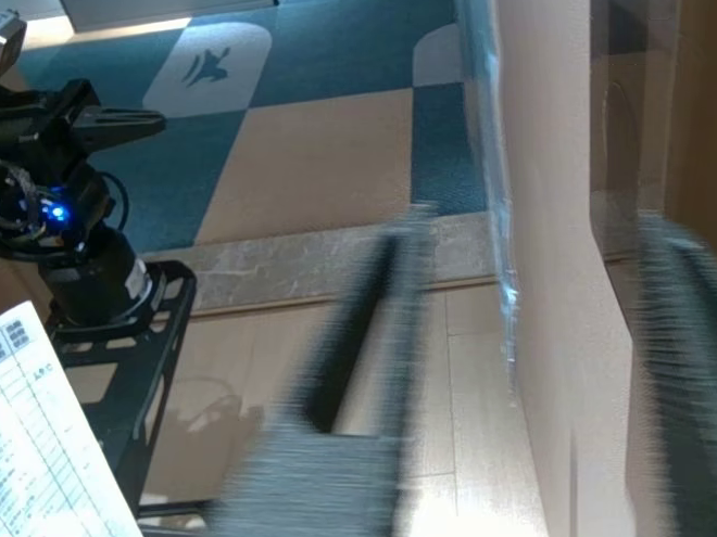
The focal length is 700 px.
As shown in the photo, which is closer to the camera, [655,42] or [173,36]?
[655,42]

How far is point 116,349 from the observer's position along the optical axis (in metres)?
0.751

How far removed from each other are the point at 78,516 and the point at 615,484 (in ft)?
1.275

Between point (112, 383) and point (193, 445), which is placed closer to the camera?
point (112, 383)

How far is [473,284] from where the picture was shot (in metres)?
1.493

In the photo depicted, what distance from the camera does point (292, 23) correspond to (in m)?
2.979

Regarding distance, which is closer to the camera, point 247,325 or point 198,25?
point 247,325

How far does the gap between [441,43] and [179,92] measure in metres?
0.960

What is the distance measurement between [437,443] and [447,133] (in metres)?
1.061

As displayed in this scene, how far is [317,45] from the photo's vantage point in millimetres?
2753

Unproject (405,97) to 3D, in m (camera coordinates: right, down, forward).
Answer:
(0.157, -0.552, 2.257)

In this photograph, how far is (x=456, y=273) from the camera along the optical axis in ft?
4.996

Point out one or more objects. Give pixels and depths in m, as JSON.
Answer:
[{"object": "printed sheet", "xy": [3, 481], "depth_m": 0.481}]

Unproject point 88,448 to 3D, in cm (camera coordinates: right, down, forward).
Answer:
(-19.4, 13.2, 54.8)

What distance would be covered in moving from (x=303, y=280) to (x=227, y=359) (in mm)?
250

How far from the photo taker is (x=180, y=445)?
4.479 feet

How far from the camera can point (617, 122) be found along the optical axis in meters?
0.164

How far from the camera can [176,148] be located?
2312 mm
